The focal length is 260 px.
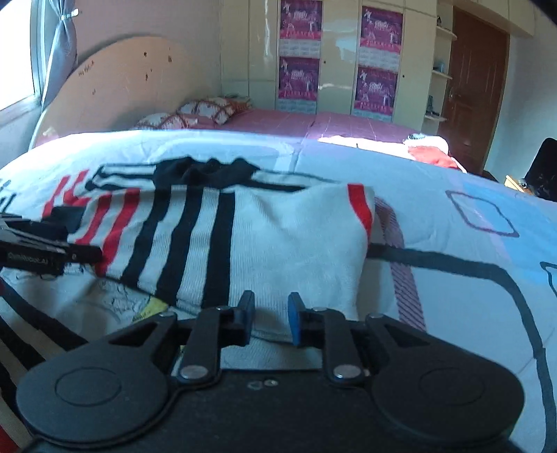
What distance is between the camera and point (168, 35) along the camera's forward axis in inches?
54.35

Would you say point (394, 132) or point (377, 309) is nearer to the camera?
point (377, 309)

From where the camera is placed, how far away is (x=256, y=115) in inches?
72.91

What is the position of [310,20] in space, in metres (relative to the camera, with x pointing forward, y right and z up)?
(1.790, 0.366, 2.061)

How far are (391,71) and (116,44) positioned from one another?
2.31 meters

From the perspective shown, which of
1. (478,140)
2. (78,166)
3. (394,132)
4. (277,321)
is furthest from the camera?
(478,140)

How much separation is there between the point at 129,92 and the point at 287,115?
3.912 feet

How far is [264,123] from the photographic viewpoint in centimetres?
165.5

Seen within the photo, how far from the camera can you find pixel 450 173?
41.0 cm

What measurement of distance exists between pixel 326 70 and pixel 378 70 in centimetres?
51.4

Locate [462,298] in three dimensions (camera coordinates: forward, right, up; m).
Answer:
(0.188, 0.176, -0.056)

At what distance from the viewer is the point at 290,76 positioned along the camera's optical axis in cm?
222.0

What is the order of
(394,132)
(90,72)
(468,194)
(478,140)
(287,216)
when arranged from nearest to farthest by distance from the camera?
(287,216), (468,194), (90,72), (394,132), (478,140)

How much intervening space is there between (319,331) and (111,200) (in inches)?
11.16

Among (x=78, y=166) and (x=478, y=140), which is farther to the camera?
(x=478, y=140)

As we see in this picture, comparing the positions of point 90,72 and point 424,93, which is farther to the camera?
point 424,93

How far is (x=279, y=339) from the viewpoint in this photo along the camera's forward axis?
15.5cm

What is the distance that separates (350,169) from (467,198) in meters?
0.21

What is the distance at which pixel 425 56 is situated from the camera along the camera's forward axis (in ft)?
5.58

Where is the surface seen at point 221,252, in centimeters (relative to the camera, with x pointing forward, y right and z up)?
(21.8, -4.3, -1.2)

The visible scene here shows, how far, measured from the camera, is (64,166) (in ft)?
1.38

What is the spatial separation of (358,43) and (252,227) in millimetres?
2560

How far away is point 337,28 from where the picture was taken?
5.875 ft
